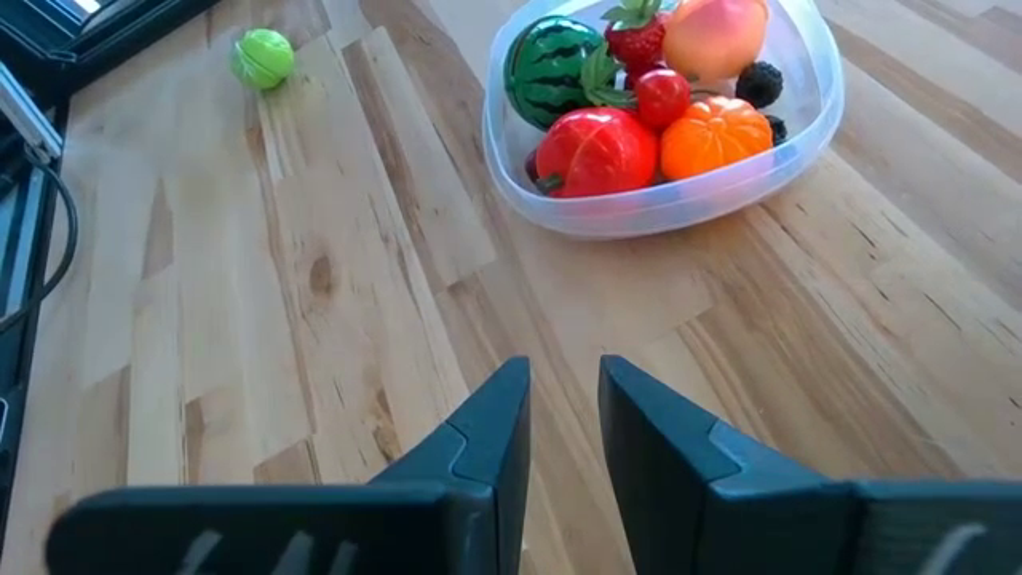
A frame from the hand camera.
Looking from the camera, where would a wedge on the dark berry at [760, 80] stop it from drifting sideways into the striped green ball at [551, 47], right or left?

left

Would pushing the orange ball at [722, 133] to the right, as seen from the camera, move it toward the striped green ball at [551, 47]?

no

Laying a cloth over one half of the frame, right or left, which half leaves the orange ball at [722, 133] uncovered?

left

